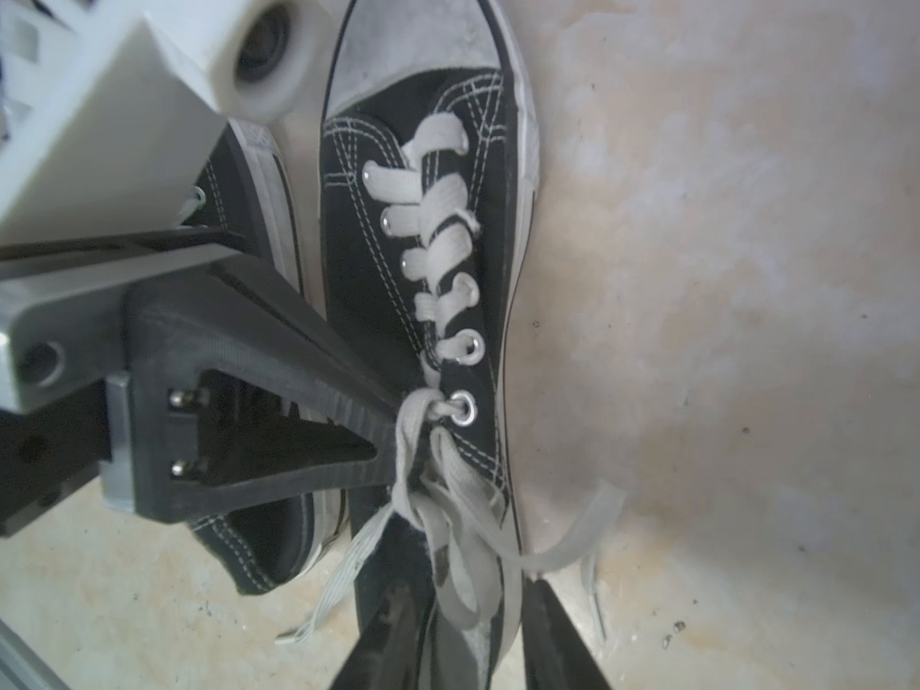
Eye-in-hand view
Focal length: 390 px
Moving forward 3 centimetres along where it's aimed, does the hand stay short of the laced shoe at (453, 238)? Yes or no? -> yes
